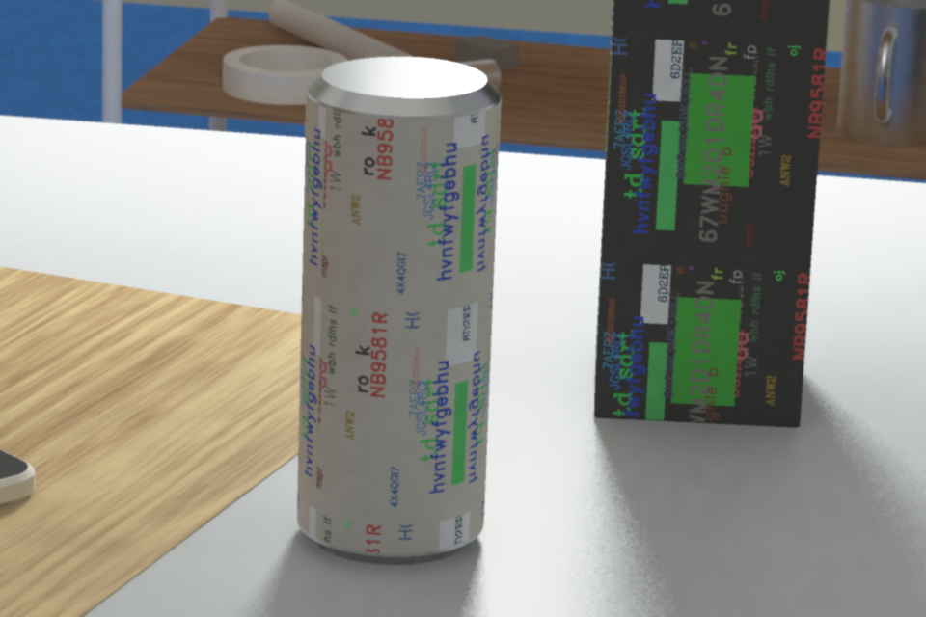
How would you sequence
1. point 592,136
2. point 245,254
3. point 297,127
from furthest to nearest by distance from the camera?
point 297,127
point 592,136
point 245,254

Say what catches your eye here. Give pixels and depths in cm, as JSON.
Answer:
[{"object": "can", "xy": [396, 308], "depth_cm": 93.3}]

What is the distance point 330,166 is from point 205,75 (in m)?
1.924

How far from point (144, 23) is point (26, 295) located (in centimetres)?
433.5

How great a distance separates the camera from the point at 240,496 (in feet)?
3.298

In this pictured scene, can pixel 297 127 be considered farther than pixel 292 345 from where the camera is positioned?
Yes

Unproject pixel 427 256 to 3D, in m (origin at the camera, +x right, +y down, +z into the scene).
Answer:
(-0.009, -0.014, 0.930)

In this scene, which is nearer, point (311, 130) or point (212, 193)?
point (311, 130)

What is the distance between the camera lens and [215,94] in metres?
2.780

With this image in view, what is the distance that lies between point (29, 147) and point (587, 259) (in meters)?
0.249

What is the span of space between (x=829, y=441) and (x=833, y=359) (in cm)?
8.0

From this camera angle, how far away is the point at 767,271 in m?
1.063

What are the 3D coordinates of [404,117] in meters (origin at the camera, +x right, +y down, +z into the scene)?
(-0.015, -0.051, 0.916)

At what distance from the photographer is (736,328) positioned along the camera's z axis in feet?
3.508

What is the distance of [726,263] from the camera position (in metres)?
1.063

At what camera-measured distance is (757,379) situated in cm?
107.4

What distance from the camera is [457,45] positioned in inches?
114.78

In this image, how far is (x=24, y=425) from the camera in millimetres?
1055
